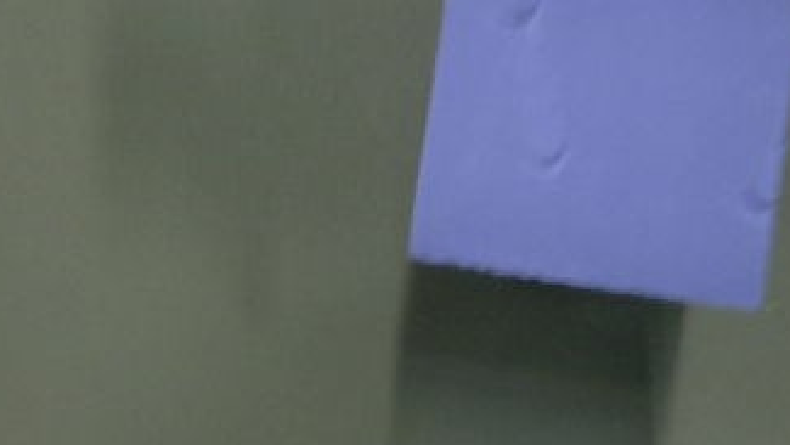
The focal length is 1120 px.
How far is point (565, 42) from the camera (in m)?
0.19
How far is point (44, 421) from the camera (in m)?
0.26
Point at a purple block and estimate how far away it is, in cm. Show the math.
Position in the image: (616, 66)
Opposite edges: (437, 79), (785, 132)
Size in pixels = sqrt((785 - 437)^2 + (132 - 79)^2) = 352 px
Real size ≈ 5.9 cm
Distance = focal length * real size / size in pixels = 1120 * 5.9 / 352 = 18.8 cm
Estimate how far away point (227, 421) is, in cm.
25.3
